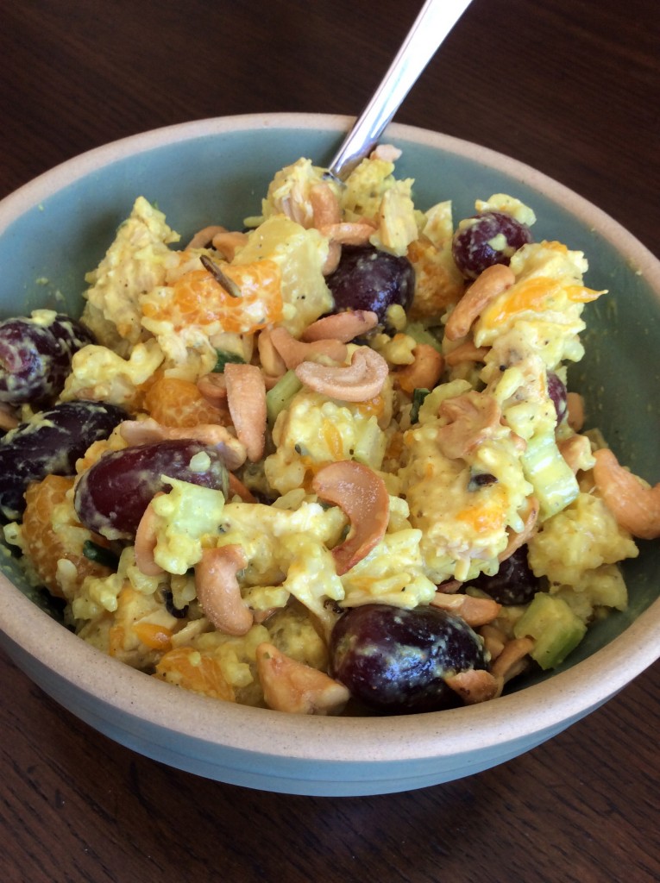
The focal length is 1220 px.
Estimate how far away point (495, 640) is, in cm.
22.6
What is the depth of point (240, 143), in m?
0.28
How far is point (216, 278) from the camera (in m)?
0.24
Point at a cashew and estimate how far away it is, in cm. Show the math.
Location: (192, 433)
Endpoints: (119, 425), (245, 448)
Size in pixels = √((245 − 119)² + (448 − 425)²) = 128 px
True size ≈ 2.4 cm
Depth = focal length × true size ÷ size in pixels = 1220 × 2.4 ÷ 128 = 22.9 cm
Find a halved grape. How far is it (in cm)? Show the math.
Location: (402, 657)
Endpoints: (331, 654), (485, 660)
Size in pixels = √((485 − 331)² + (660 − 654)²) = 154 px
True size ≈ 2.6 cm
Depth = focal length × true size ÷ size in pixels = 1220 × 2.6 ÷ 154 = 20.6 cm
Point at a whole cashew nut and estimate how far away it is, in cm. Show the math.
Location: (356, 507)
Endpoints: (347, 460), (363, 557)
Size in pixels = √((363 − 347)² + (557 − 460)²) = 98 px
True size ≈ 1.8 cm
Depth = focal length × true size ÷ size in pixels = 1220 × 1.8 ÷ 98 = 22.4 cm
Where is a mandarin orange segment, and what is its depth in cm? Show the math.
Location: (219, 302)
Endpoints: (143, 309), (281, 291)
Size in pixels = √((281 − 143)² + (309 − 291)²) = 139 px
True size ≈ 2.7 cm
Depth = focal length × true size ÷ size in pixels = 1220 × 2.7 ÷ 139 = 23.7 cm
